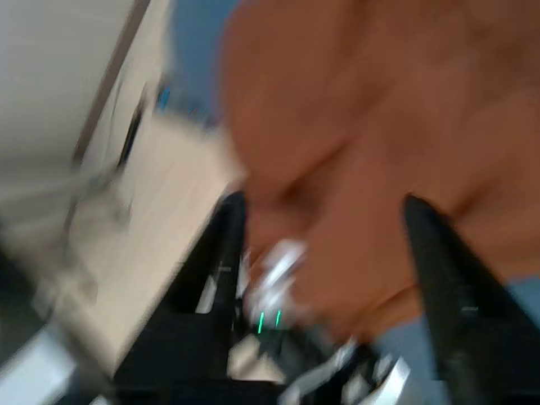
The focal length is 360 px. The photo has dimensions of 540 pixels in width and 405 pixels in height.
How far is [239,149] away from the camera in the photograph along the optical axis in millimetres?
284

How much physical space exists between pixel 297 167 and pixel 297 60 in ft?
0.231

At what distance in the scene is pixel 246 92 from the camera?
26.5 cm

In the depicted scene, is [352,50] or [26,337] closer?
[352,50]

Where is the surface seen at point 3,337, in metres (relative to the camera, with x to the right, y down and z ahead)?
(-0.260, 0.133, 0.373)

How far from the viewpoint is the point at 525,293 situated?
184mm

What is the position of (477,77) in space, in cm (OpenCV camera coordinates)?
(10.2, -6.1, 17.1)

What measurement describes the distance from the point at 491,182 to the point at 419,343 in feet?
0.405

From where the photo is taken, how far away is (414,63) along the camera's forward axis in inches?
7.49

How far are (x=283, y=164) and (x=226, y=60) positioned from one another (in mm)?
88

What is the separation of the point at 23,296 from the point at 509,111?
43.8 centimetres

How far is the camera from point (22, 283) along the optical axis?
14.95 inches

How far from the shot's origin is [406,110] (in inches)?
7.81

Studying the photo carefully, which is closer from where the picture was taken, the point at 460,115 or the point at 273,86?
the point at 460,115

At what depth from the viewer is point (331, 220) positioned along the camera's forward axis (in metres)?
0.244

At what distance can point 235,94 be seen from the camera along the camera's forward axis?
0.895 ft

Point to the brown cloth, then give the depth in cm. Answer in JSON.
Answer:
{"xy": [442, 112], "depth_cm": 18.5}

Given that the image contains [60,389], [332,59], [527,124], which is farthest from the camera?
[60,389]
